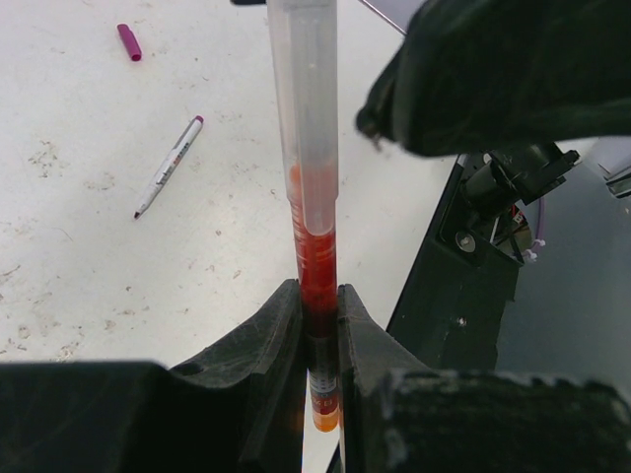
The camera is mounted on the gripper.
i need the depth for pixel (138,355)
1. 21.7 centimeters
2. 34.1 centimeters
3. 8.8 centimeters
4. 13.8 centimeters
2
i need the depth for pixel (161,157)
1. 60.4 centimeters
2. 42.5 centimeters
2
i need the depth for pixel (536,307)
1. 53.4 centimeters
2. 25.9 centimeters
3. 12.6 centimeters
1
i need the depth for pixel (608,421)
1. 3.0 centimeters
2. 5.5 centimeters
1
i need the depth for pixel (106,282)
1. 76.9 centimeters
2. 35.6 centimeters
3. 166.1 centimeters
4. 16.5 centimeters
2
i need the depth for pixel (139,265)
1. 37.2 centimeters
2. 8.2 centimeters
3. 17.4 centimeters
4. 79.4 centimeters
1
